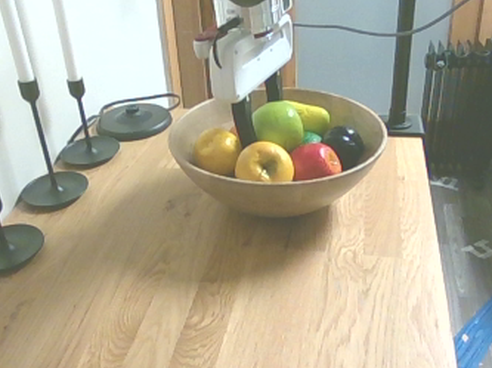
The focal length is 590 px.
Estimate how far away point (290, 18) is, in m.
0.845
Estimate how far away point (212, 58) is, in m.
0.731
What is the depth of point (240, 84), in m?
0.743
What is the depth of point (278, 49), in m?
0.836
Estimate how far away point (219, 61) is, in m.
0.722
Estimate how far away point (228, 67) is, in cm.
72.3
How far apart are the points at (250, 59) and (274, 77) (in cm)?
10.2
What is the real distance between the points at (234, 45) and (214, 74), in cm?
4.4
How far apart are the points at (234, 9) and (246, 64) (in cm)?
7.0
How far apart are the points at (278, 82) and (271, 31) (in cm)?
10.2
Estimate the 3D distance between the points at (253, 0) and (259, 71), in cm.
16.9
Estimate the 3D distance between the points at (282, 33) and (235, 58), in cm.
15.5
